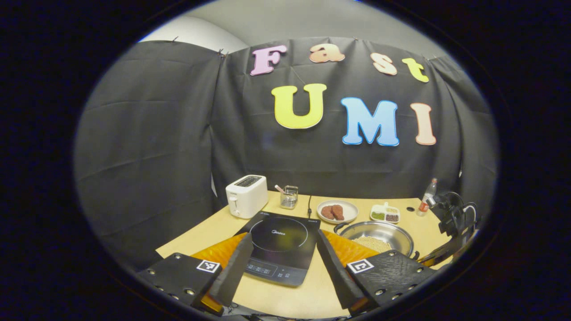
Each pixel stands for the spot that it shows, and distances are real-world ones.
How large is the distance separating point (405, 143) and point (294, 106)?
31.07 inches

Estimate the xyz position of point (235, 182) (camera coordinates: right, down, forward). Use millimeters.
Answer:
(-247, 104, 683)

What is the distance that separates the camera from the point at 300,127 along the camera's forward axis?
0.857 metres

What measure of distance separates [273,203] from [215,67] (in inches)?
55.64

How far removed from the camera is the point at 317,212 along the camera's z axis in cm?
68.4

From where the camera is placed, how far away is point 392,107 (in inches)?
25.58

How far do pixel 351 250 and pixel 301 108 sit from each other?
88.7 cm

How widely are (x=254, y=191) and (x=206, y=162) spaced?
2.048ft

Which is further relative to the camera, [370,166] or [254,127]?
[254,127]

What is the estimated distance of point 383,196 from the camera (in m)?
0.764

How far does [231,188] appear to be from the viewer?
619 mm

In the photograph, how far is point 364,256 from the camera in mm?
81

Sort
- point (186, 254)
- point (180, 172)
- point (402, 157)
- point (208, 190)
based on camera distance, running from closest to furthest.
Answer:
point (186, 254)
point (402, 157)
point (180, 172)
point (208, 190)

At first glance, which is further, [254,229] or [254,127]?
[254,127]

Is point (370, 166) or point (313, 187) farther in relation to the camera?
point (313, 187)

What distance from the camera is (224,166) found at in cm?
108.6

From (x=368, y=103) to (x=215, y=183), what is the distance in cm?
135.7

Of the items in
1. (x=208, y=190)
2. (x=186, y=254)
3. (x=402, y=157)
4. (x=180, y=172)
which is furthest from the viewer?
(x=208, y=190)

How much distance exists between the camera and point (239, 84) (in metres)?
0.936

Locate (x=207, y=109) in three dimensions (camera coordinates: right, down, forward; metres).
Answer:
(-0.631, -0.507, 0.960)

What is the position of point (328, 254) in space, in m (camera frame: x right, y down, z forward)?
(0.038, 0.089, 0.096)

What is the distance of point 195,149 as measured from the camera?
913 millimetres

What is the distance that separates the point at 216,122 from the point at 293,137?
67.6cm
